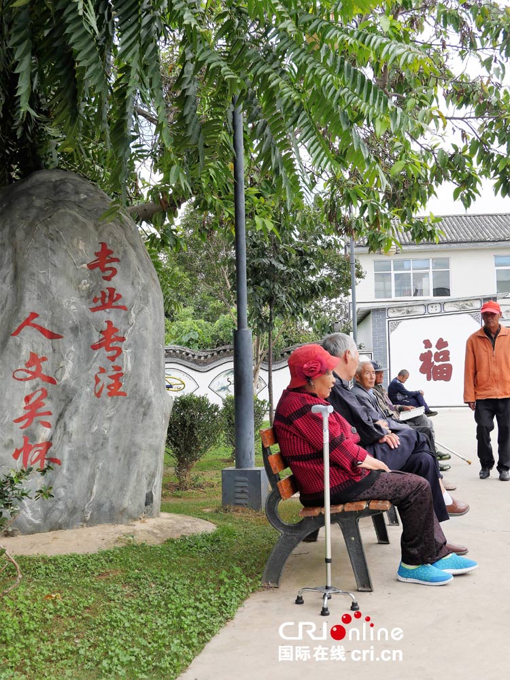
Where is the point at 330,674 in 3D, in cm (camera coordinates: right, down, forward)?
(32, 142, 300)

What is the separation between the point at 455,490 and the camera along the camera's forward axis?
24.0 feet

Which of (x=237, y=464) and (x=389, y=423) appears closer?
(x=389, y=423)

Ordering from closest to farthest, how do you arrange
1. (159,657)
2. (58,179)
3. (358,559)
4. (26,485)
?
(159,657)
(358,559)
(26,485)
(58,179)

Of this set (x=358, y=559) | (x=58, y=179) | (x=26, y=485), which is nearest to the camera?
(x=358, y=559)

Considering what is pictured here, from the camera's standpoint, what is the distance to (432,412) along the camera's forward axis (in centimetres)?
963

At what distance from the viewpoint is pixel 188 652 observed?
10.6 feet

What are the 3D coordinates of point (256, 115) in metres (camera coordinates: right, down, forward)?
(0.01, -1.36, 4.29)

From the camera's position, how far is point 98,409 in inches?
219

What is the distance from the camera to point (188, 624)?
354 centimetres

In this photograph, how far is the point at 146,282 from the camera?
6.04m

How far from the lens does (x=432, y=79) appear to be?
782 cm

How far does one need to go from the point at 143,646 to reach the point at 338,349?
228cm

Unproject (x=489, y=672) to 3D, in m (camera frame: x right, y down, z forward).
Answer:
(0.98, 1.39, 2.95)

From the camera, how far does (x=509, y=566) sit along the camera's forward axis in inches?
178

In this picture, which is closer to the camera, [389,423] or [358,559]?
[358,559]

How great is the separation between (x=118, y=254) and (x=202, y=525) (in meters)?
2.33

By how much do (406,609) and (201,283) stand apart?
15614 mm

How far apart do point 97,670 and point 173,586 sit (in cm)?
107

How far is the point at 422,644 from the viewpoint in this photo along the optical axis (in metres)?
3.27

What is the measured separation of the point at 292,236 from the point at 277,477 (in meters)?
8.76

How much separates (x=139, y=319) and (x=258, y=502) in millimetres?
2084
